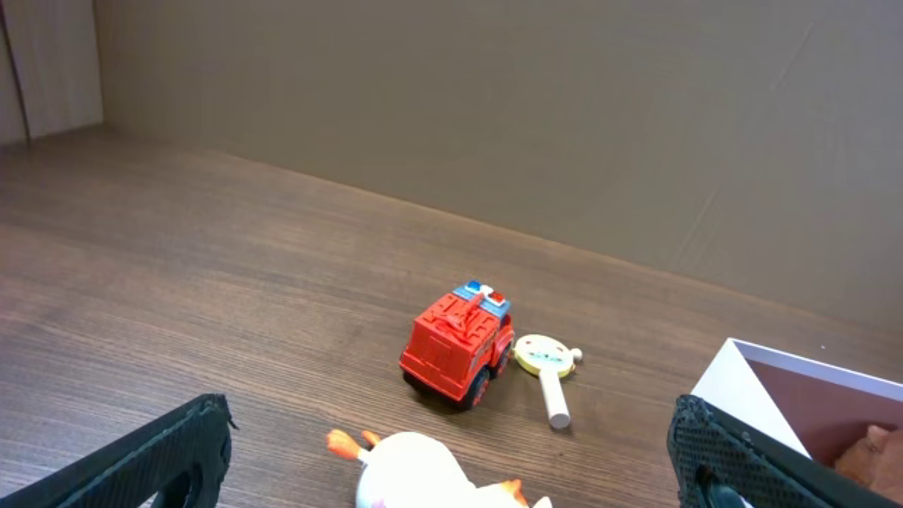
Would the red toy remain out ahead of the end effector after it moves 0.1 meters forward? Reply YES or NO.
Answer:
YES
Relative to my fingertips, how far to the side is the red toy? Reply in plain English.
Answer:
0.006 meters right, roughly.
